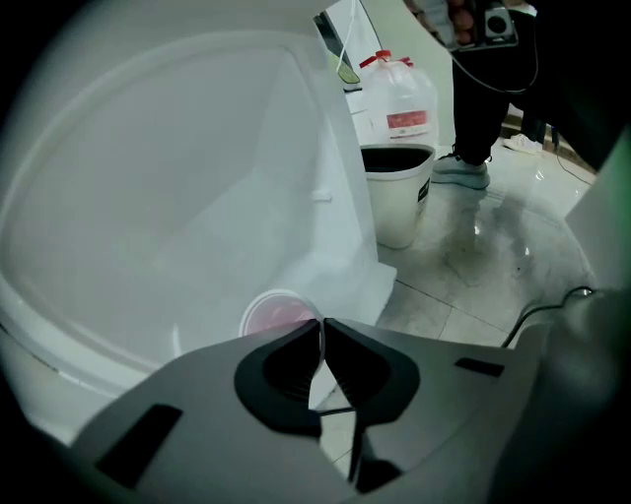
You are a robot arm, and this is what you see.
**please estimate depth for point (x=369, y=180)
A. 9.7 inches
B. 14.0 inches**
A. 9.7 inches

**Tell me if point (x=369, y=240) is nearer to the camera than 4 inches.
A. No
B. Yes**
A. No

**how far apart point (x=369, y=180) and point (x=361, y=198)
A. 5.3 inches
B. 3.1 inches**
B. 3.1 inches

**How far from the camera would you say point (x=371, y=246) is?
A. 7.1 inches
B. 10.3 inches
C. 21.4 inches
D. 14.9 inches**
B. 10.3 inches

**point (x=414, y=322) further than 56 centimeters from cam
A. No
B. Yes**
A. No

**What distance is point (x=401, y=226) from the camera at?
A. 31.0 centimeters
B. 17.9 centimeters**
A. 31.0 centimeters

